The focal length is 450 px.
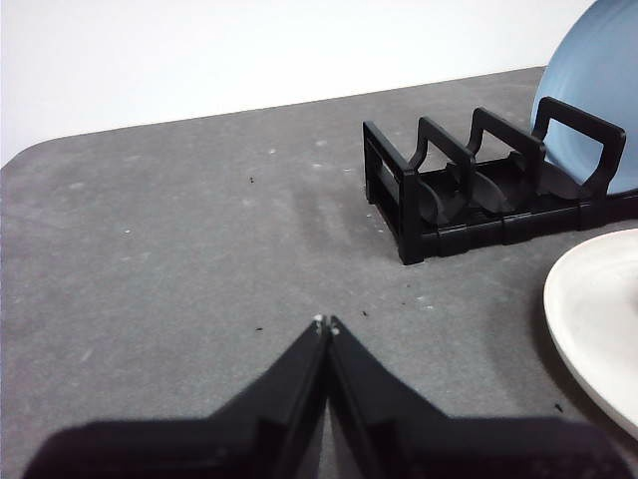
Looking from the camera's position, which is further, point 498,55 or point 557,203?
point 498,55

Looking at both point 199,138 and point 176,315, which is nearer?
point 176,315

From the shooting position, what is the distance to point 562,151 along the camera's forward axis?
0.439 metres

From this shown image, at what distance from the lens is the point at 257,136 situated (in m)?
0.632

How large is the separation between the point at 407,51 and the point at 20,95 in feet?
1.971

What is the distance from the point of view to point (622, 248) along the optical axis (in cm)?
31.4

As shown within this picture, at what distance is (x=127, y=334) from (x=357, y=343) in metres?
0.253

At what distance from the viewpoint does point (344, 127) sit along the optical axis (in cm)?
63.2

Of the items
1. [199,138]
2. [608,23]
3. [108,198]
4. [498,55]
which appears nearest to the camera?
[608,23]

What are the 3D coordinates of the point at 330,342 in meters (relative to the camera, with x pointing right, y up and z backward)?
(0.001, -0.025, -0.109)

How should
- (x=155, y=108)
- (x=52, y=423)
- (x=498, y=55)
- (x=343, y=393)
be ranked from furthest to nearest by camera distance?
(x=498, y=55)
(x=155, y=108)
(x=52, y=423)
(x=343, y=393)

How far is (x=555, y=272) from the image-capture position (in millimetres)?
291

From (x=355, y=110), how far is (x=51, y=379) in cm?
53.9

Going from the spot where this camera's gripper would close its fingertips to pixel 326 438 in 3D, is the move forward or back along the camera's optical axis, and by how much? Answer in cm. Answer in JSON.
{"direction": "forward", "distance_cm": 11.2}

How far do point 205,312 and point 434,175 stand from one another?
249 mm

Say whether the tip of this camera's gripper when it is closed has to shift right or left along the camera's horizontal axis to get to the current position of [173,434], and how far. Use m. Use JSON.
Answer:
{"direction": "left", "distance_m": 0.019}

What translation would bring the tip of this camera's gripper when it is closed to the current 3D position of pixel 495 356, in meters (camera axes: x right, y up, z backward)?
(0.099, -0.039, -0.145)

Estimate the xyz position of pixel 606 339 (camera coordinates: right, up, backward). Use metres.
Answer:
(0.164, -0.059, -0.268)

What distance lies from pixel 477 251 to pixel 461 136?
259 millimetres

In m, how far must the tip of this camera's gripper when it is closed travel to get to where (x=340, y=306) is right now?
0.196

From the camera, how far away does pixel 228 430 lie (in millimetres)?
55

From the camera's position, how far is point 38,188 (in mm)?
546

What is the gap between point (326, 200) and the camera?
1.491 feet

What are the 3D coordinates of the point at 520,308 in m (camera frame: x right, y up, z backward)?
(0.128, -0.045, -0.301)

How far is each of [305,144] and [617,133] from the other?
0.354m

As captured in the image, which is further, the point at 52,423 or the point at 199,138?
the point at 199,138

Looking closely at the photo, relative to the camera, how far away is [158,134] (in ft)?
2.240
